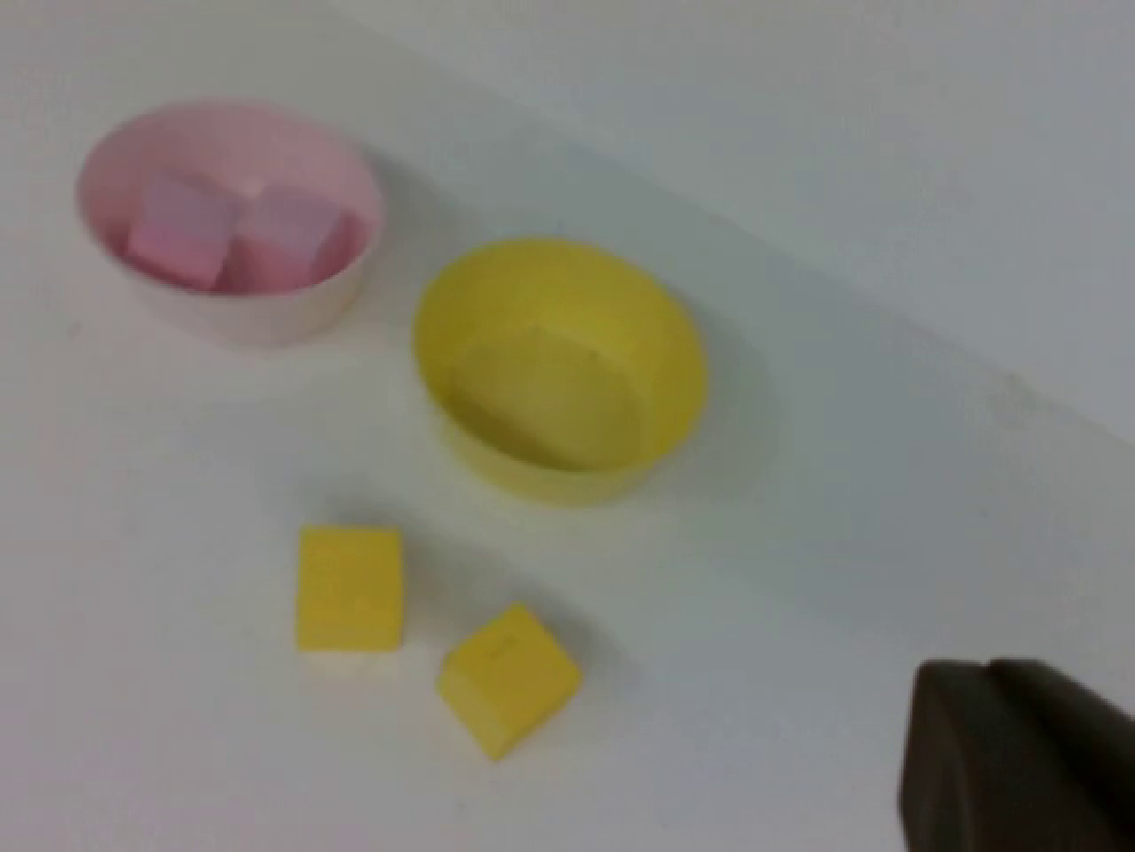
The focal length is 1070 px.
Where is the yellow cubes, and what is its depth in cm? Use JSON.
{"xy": [350, 588], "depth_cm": 39.2}
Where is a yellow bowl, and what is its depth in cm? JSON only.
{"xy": [559, 368], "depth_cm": 51.3}
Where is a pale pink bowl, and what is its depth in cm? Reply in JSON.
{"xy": [227, 220], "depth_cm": 49.8}
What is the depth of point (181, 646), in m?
0.406
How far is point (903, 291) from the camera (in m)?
0.563
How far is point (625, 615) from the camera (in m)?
0.447
